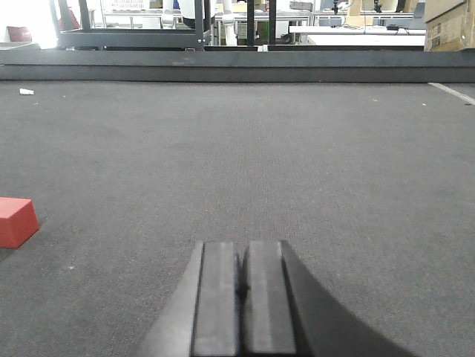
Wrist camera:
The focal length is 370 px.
the magnetic block sideways distance from gripper: 20.5 cm left.
remaining end effector advance to the magnetic block: 20.4 cm.
